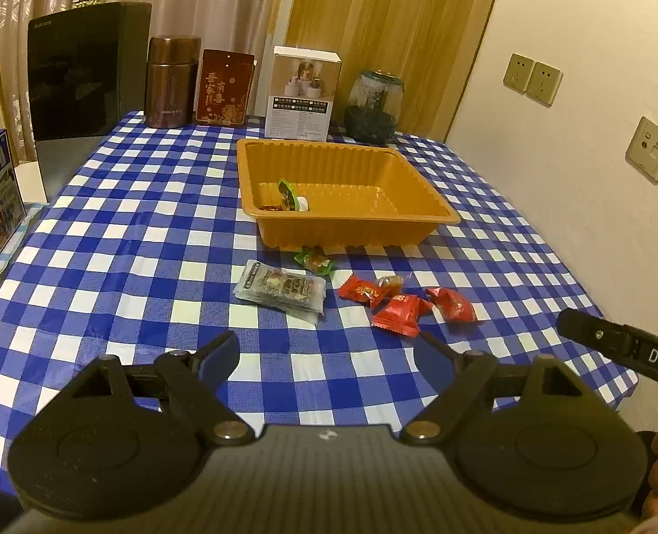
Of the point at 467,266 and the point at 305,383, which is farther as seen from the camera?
the point at 467,266

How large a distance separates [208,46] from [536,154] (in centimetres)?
142.8

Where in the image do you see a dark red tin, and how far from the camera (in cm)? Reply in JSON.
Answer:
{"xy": [224, 89], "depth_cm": 57.3}

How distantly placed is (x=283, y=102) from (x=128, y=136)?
12.67 inches

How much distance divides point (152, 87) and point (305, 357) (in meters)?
0.596

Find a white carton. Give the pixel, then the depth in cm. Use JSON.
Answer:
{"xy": [303, 97], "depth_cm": 59.2}

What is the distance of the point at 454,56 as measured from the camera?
27.57 inches

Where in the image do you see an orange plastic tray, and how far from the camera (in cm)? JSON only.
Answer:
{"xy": [349, 218], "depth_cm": 35.0}

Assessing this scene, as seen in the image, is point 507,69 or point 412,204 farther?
point 507,69

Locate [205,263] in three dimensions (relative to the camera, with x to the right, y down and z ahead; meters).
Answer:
(-0.134, -0.004, 0.339)

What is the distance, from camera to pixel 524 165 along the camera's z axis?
0.615 m

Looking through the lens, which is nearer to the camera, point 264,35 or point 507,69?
point 507,69

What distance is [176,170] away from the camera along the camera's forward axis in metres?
0.464

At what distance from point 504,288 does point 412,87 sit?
602 millimetres

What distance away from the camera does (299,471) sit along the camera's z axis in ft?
0.164

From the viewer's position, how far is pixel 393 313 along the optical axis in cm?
31.5

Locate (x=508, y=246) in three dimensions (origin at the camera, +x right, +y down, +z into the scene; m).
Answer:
(0.316, -0.034, 0.518)

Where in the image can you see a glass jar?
[373, 106]

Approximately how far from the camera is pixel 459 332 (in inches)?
13.46

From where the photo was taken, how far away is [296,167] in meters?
0.497

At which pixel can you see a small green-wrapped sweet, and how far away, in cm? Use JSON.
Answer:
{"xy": [314, 260], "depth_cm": 36.7}

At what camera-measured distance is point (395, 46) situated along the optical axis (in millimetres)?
664

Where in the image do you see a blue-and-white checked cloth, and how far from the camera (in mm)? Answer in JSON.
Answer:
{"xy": [116, 251], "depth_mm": 313}
